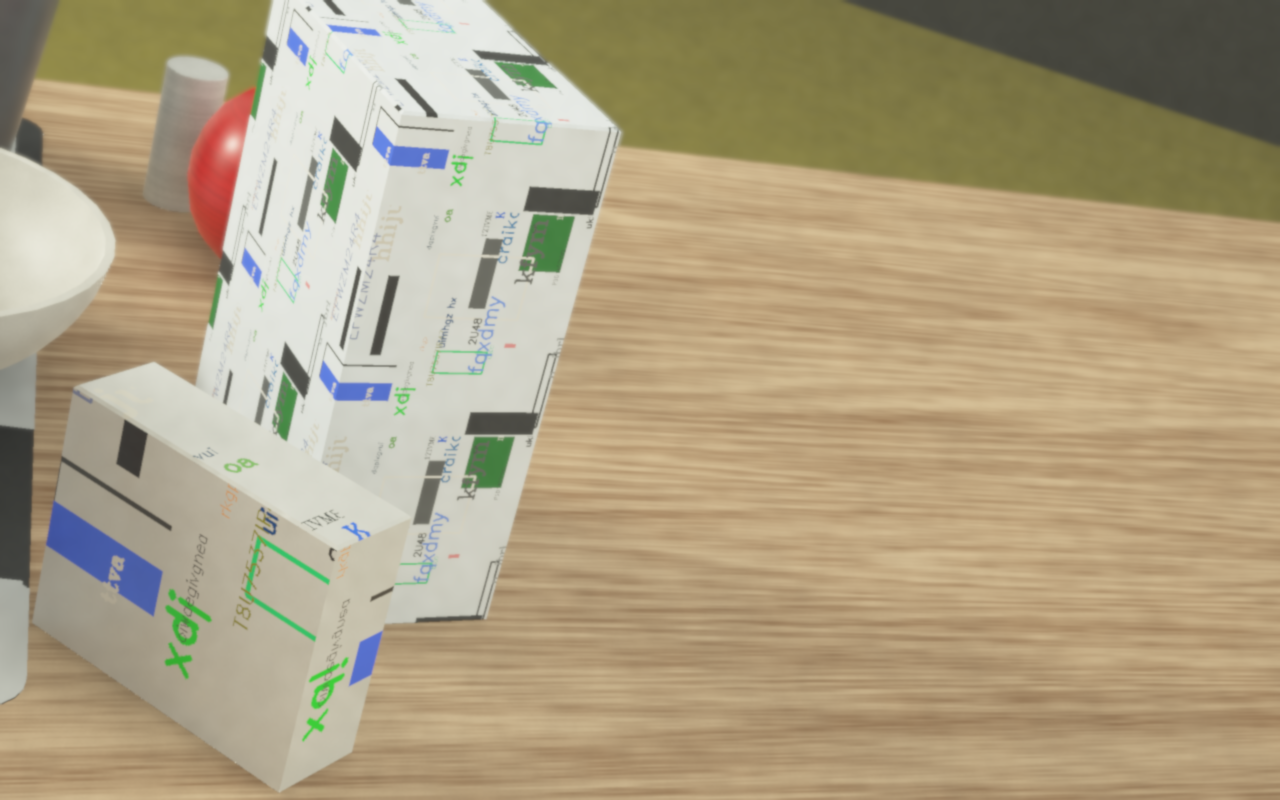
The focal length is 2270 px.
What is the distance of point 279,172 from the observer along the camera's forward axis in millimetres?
632

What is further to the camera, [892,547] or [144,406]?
[892,547]

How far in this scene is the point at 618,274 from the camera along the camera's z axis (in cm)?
92.1

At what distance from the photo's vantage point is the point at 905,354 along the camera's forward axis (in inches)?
36.47

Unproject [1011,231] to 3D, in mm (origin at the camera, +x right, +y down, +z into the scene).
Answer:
(181, -82, 1101)

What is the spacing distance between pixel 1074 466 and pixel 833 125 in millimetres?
2433

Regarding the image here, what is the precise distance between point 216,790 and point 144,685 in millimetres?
39

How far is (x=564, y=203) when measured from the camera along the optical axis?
59.8 cm

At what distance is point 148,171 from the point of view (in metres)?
0.86

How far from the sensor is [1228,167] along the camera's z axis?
11.888 ft

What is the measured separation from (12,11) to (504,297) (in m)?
0.29

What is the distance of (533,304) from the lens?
2.002 feet

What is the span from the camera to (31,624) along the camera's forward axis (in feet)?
1.97

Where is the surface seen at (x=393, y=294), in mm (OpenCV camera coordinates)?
(-64, -27, 588)

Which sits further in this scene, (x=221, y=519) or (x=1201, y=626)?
(x=1201, y=626)

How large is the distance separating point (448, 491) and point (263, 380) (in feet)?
0.21

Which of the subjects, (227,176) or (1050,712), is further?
(227,176)
